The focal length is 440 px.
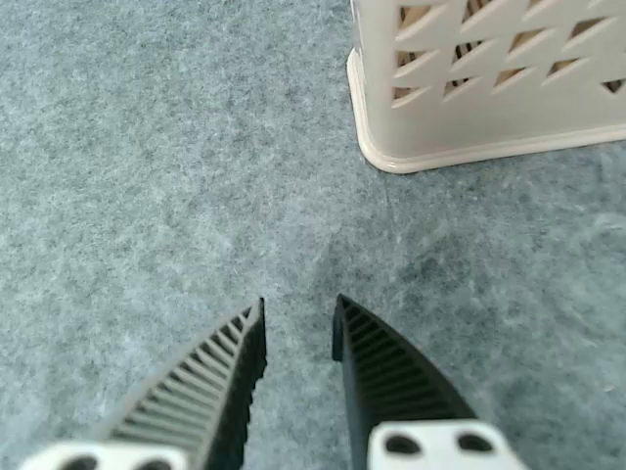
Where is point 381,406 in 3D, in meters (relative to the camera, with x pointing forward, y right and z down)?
(0.087, 0.015, 0.034)

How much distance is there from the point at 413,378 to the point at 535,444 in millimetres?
87

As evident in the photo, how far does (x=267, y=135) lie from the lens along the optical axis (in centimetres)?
19.2

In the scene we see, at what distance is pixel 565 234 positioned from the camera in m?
0.16

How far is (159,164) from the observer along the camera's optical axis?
196 mm

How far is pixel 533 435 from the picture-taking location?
15.2 cm

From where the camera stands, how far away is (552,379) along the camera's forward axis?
15.4 cm

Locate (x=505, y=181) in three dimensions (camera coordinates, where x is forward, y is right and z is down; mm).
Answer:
(172, 77, -19)

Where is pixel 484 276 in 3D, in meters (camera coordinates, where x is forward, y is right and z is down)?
(0.165, 0.066, 0.016)

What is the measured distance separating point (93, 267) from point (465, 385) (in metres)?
0.15

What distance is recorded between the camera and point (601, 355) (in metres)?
0.15

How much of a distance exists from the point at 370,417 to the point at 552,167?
13.3 centimetres

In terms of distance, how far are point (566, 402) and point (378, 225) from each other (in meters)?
0.09

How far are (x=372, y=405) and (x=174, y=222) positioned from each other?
12.7 cm

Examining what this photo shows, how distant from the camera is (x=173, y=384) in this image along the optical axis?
91mm

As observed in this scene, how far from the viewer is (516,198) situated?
17.0 centimetres

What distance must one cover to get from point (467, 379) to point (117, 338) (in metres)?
0.13

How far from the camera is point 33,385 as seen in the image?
7.06 inches
